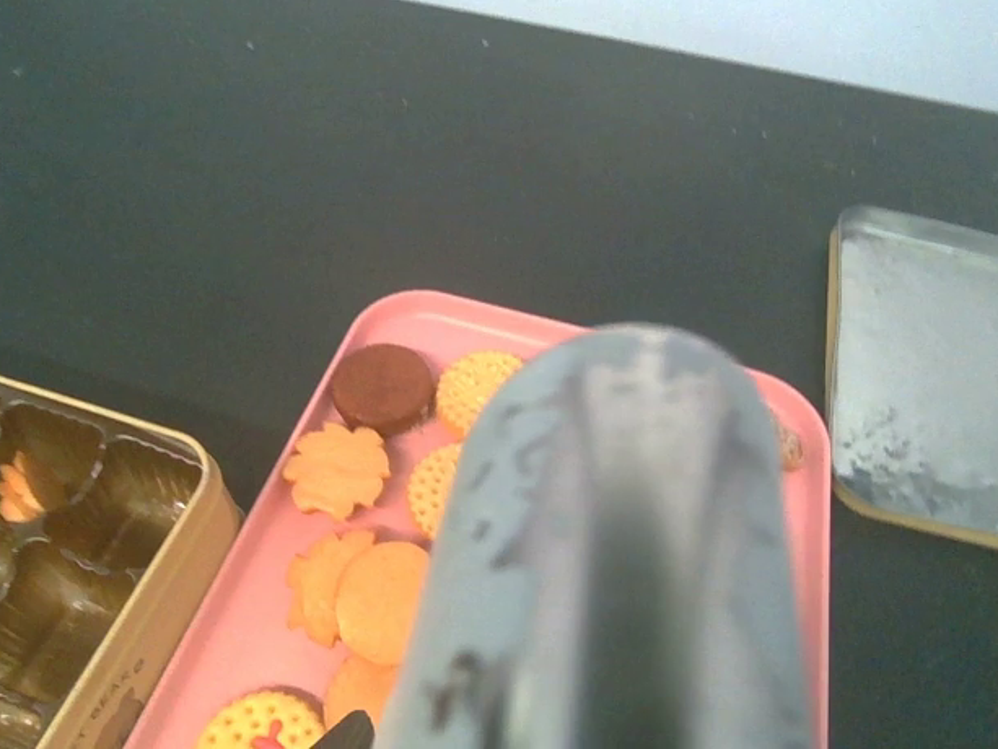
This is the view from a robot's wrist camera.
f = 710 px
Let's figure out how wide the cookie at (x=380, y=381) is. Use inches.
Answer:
I'd estimate 1.8 in.
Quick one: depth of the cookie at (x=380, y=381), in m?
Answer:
About 0.310 m.
